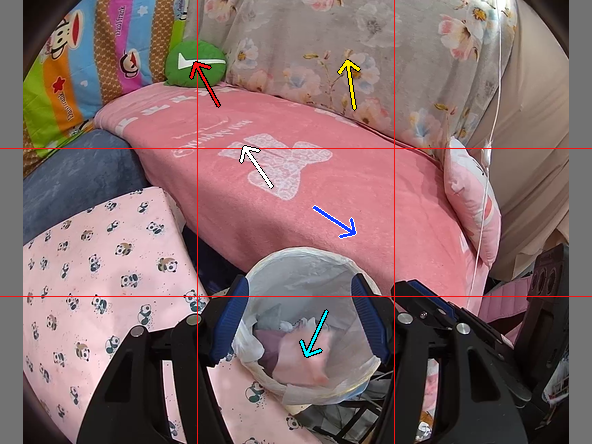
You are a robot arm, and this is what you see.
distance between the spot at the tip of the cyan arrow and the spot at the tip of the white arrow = 48.2 cm.
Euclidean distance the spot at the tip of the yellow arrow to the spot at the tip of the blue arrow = 72.1 cm.
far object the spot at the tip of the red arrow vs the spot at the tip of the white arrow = The spot at the tip of the red arrow.
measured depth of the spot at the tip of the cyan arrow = 34.2 cm.
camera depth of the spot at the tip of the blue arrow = 38.1 cm.
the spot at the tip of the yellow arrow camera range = 64.2 cm.
